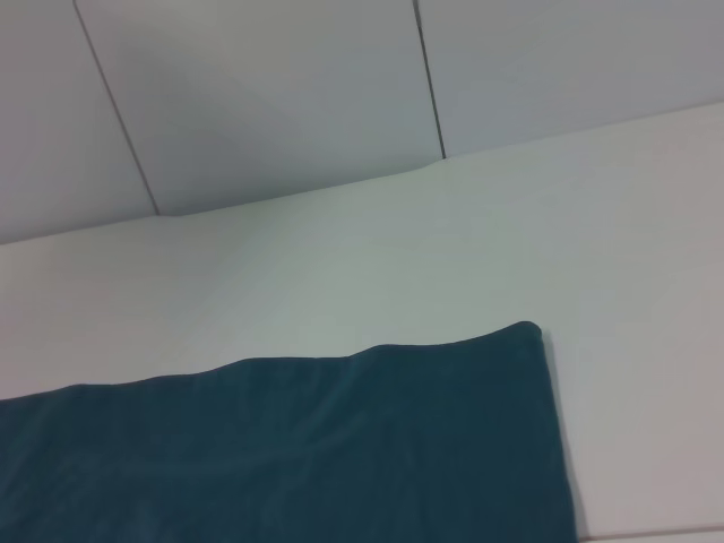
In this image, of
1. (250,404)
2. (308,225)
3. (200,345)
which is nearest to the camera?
(250,404)

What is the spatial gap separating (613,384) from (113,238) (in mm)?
690

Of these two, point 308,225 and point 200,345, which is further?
point 308,225

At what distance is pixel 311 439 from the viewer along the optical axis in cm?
42.1

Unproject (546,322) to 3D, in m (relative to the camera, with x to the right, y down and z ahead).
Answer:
(0.125, 0.034, 0.481)

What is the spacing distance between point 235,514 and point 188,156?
0.599m

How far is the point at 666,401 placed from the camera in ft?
1.261

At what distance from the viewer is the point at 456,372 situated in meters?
0.450

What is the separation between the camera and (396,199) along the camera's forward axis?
2.559 ft

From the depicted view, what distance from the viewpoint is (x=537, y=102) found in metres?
0.794

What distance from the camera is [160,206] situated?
3.015ft

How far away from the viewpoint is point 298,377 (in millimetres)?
488

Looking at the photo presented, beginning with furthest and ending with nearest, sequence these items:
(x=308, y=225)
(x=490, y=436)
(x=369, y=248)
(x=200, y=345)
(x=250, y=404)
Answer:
(x=308, y=225)
(x=369, y=248)
(x=200, y=345)
(x=250, y=404)
(x=490, y=436)

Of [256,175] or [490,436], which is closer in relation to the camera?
[490,436]

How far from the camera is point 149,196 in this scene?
915 mm

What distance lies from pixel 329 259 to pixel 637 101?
0.404 meters

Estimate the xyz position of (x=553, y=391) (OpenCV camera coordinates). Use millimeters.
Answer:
(111, 70, 413)

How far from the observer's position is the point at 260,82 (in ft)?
2.695

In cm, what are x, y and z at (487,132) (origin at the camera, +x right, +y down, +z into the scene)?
(14.1, -16.9, 81.8)

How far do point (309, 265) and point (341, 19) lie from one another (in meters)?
0.298

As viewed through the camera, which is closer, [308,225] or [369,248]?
[369,248]

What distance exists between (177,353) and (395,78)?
0.419 metres

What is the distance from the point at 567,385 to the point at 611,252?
17.6cm
